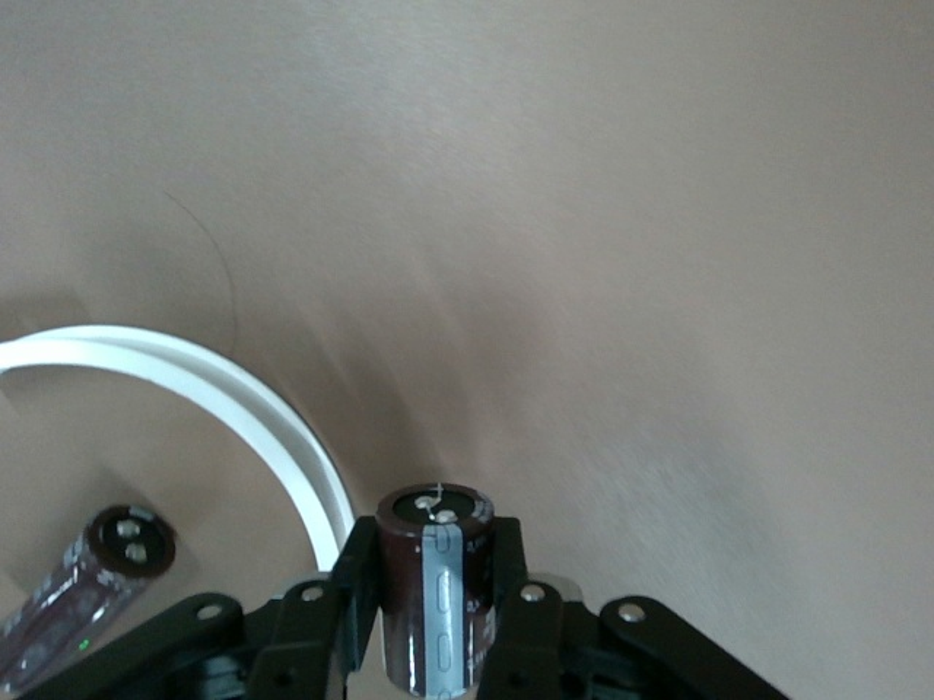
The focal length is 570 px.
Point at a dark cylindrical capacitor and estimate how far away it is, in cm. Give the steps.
Pixel: (124, 547)
Edges: (51, 573), (104, 626)
Size in pixels = √((104 - 51)² + (626 - 573)²) = 75 px
True size ≈ 2.5 cm
Distance = focal length · true size / size in pixels = 570 · 2.5 / 75 = 19.0 cm
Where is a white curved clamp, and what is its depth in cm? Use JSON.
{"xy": [172, 363], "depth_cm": 16.6}
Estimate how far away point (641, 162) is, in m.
0.172
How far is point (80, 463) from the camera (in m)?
0.198
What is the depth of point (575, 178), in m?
0.174
